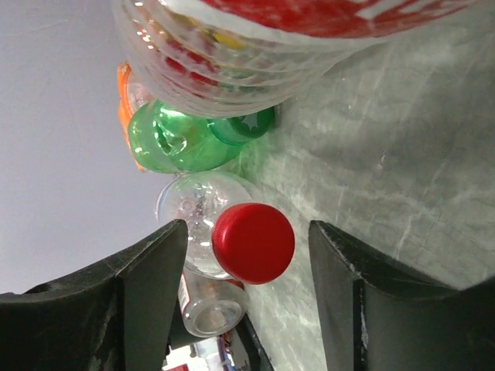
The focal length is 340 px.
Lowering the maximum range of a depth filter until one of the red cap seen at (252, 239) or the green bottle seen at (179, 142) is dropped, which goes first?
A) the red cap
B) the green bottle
B
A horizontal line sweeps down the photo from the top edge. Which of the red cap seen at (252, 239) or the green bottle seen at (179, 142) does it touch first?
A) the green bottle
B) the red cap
A
